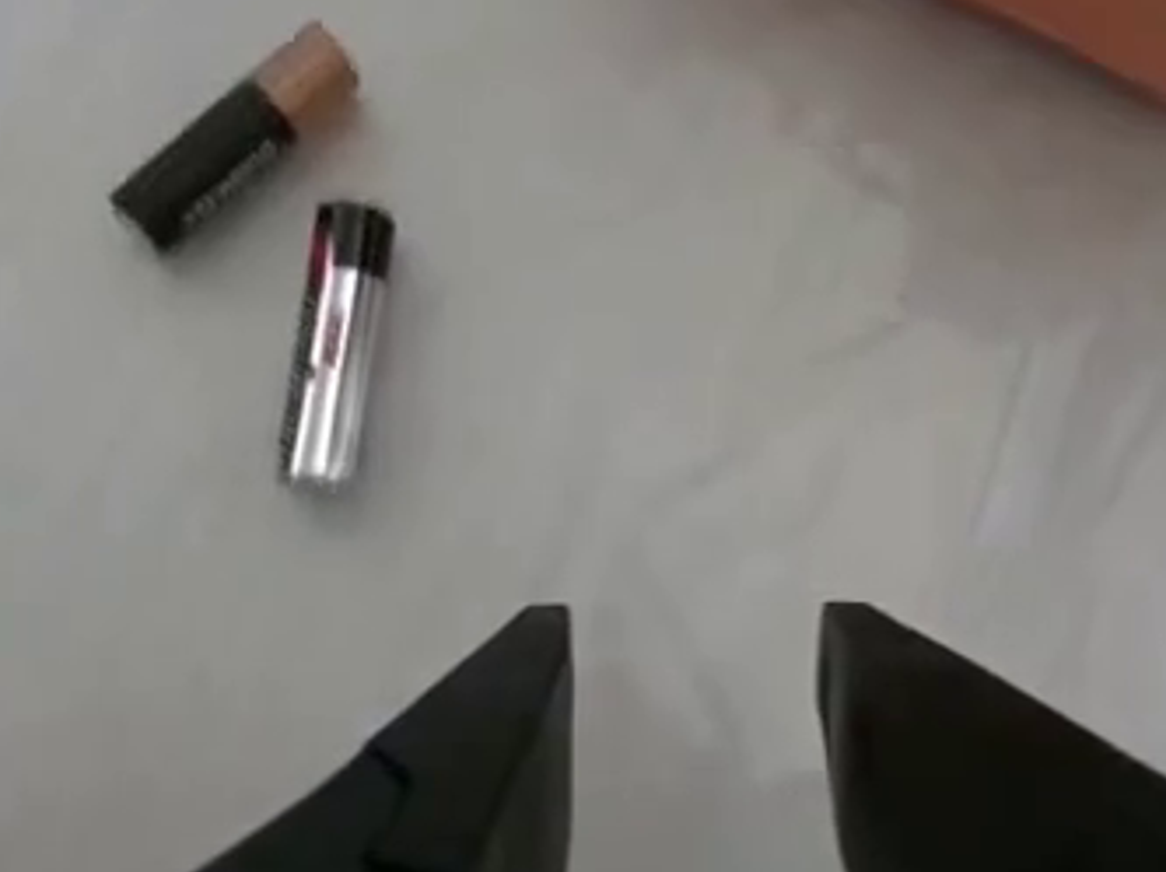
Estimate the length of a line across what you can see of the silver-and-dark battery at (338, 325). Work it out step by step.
Actual span ~ 4.9 cm
Edges: (312, 490), (359, 203)
Span in pixels = sqrt((359 - 312)**2 + (490 - 203)**2) = 291 px
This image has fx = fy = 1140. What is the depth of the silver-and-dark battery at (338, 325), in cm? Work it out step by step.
Depth = focal length * actual span / span in pixels = 1140 * 4.9 / 291 = 19.2 cm
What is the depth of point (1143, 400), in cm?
19.7
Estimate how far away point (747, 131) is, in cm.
20.8
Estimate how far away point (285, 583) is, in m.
0.185
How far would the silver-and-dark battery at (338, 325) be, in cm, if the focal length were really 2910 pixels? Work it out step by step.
Depth = focal length * actual span / span in pixels = 2910 * 4.9 / 291 = 49.0 cm
